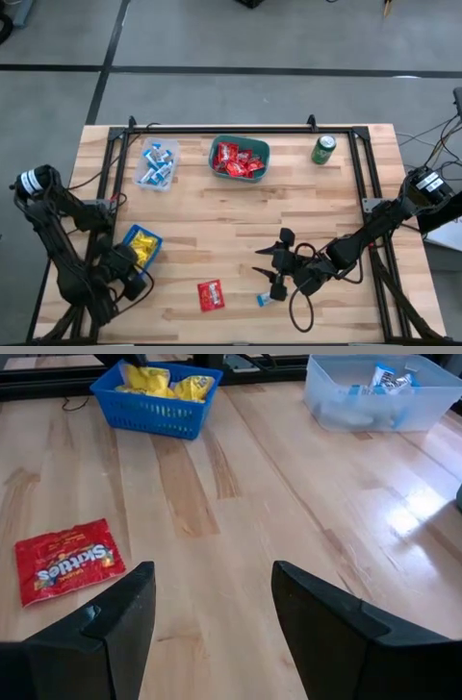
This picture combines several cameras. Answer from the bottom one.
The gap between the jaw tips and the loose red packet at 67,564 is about 0.19 metres.
